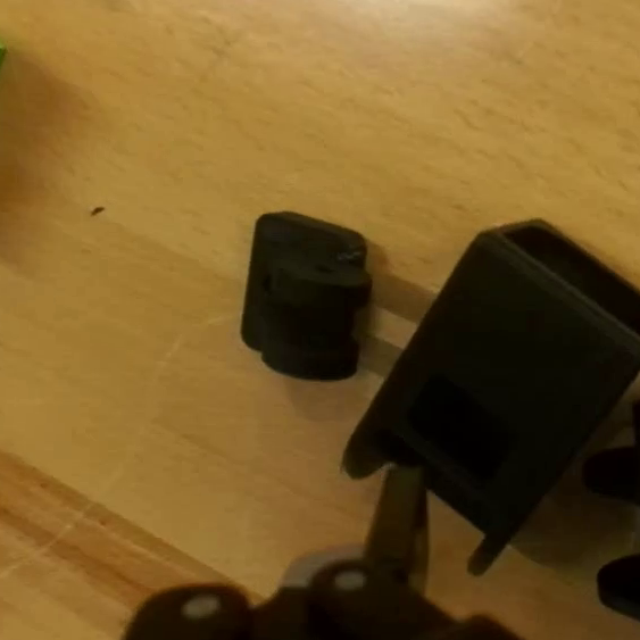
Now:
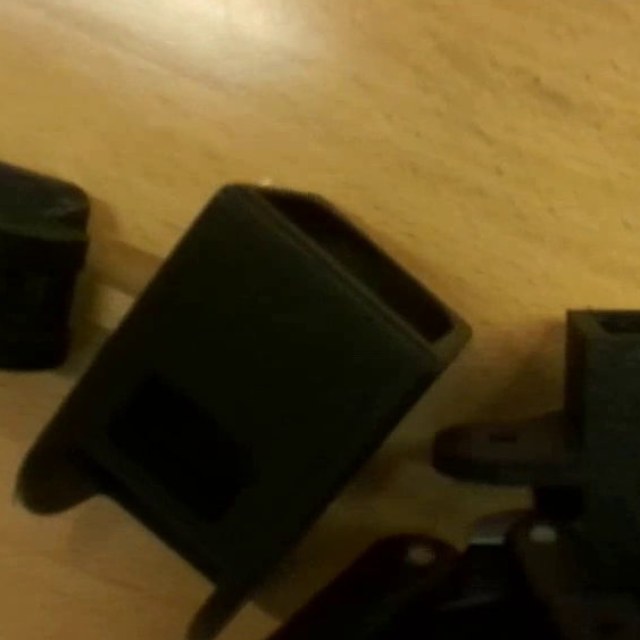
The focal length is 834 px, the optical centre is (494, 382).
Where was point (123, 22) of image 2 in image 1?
[390, 105]
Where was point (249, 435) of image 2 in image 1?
[498, 438]
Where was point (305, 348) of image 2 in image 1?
[540, 376]
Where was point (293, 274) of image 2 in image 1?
[531, 321]
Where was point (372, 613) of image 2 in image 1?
on the gripper
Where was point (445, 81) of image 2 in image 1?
out of view
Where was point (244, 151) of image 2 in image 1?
[483, 203]
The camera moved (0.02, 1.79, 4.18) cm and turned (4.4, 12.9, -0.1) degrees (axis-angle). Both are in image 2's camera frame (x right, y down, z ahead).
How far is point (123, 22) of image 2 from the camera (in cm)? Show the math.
In image 1: (390, 105)
Lens distortion: small
With the camera's turn undone = (390, 105) rotated by (-4.4, -12.9, 0.1) degrees = (196, 161)
Disparity in y = 161 − 22 = 139 px
Pixels from centre = 161 − 382 = -221 px
Depth = (focal length × move down − pixels from centre × move ahead) / disparity = (834 × 1.79 − (-221) × 4.18) / 139 = (1492.86 − (-923.78)) / 139 = 2416.64 / 139 = 17.4 cm
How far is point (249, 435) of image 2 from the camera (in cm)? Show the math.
In image 1: (498, 438)
Lens distortion: small
With the camera's turn undone = (498, 438) rotated by (-4.4, -12.9, 0.1) degrees = (306, 505)
Disparity in y = 505 − 435 = 70 px
Pixels from centre = 505 − 382 = 123 px
Depth = (focal length × move down − pixels from centre × move ahead) / disparity = (834 × 1.79 − 123 × 4.18) / 70 = (1492.86 − 514.14) / 70 = 978.72 / 70 = 14.0 cm
